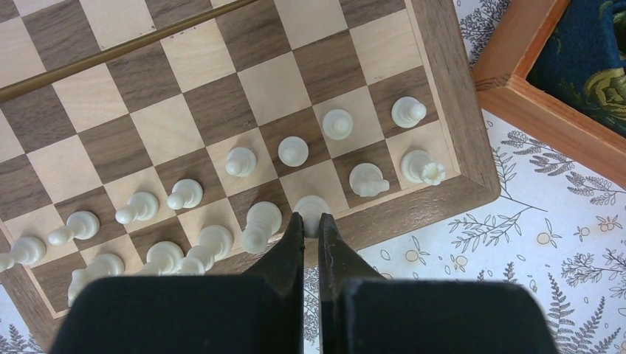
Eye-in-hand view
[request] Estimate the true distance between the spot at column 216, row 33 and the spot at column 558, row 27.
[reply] 159 mm
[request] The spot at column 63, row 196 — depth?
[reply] 174 mm
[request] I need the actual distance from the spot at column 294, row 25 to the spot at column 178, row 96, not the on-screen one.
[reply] 70 mm
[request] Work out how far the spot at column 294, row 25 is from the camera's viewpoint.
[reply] 160 mm
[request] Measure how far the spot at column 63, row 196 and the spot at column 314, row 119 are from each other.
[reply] 145 mm
